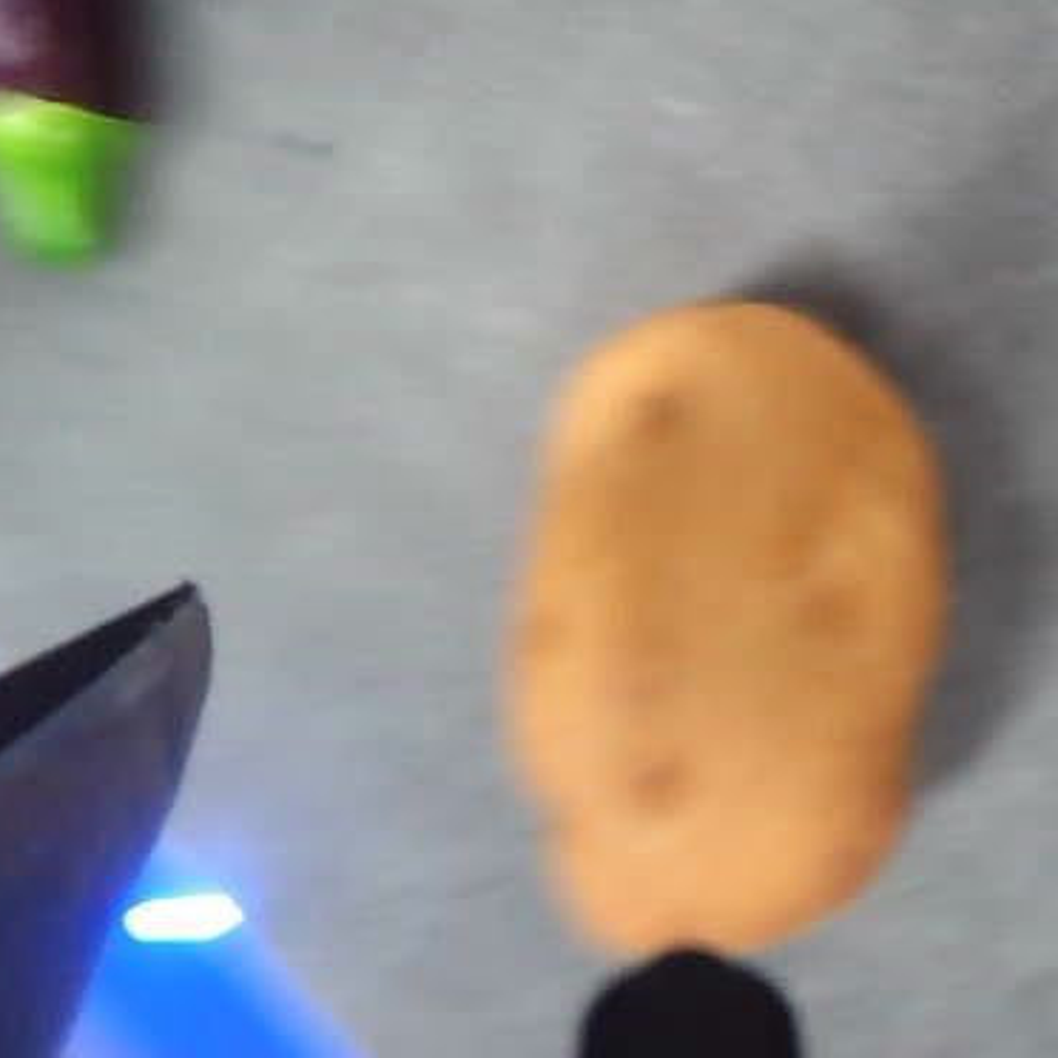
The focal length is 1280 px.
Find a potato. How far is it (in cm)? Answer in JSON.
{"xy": [729, 615], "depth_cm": 16.8}
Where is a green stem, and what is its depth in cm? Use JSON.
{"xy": [49, 172], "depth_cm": 23.4}
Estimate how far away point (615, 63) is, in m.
0.228
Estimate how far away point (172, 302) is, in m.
0.247
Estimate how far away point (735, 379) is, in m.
0.178
